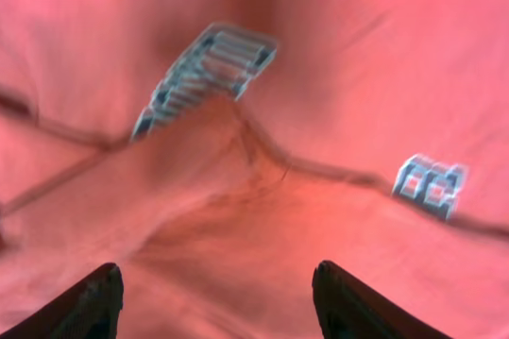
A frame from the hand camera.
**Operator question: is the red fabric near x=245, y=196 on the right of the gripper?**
Yep.

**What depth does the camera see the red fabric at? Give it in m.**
0.204 m.

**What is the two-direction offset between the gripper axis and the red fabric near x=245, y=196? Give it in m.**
0.018 m right, 0.034 m down.

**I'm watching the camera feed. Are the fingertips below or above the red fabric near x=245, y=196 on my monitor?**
Below.

